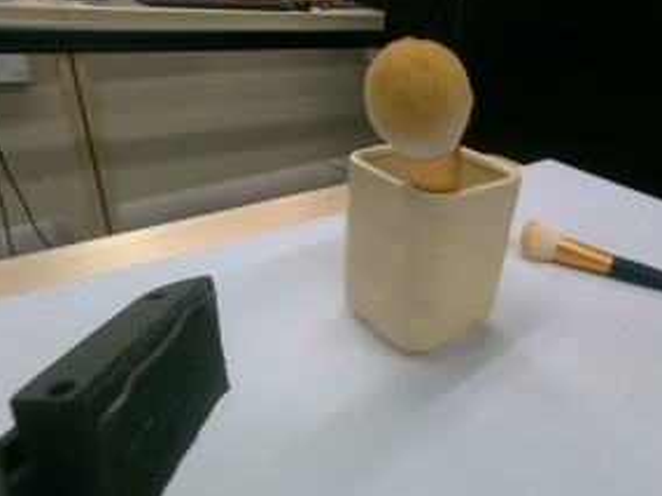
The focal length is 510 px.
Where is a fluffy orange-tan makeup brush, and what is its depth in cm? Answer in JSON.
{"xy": [420, 98], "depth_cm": 20.4}
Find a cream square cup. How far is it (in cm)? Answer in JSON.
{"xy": [427, 254], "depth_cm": 27.0}
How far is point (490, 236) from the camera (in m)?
0.29
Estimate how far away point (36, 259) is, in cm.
40.0
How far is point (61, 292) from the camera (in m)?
0.33
